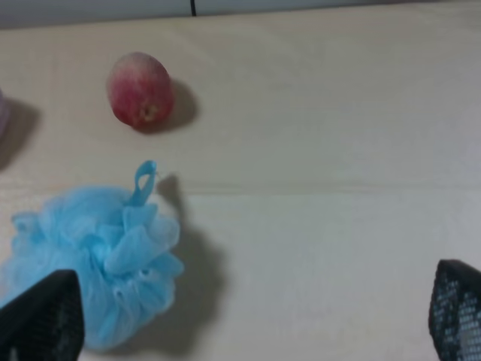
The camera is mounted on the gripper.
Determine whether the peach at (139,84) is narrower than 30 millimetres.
no
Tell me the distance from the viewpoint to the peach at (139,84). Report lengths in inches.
Looks like 17.6 inches.
